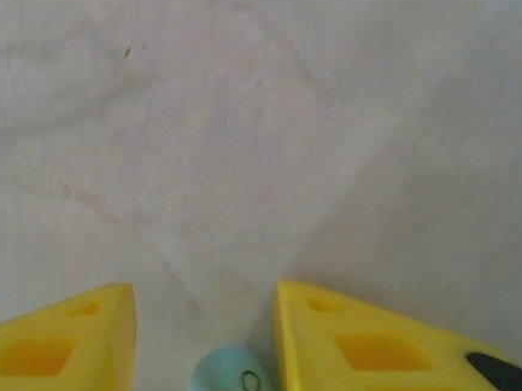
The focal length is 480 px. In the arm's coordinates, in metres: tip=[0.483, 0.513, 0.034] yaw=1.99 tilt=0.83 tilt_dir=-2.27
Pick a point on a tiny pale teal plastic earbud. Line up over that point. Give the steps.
Tiny pale teal plastic earbud: at (230, 385)
Spot straight below the gripper: (221, 303)
Gap right in the image ≈ 0.004 m
Gap up in the image ≈ -0.015 m
Image right, in the arm's axes = (cos(yaw), sin(yaw)) = (cos(1.99), sin(1.99)) = (-0.407, 0.913)
Image up, in the arm's axes = (-sin(yaw), cos(yaw)) = (-0.913, -0.407)
Move = gap right * image right + gap up * image up = 0.004 * (-0.407, 0.913) + (-0.015) * (-0.913, -0.407) = (0.012, 0.010) m
Goal = tip + move = (0.483, 0.513) + (0.012, 0.010) = (0.495, 0.523) m
Distance to move = sqrt(0.012^2 + 0.010^2) = 0.016 m
Lined up already (within 0.02 m)? 0.016 < 0.02, so yes
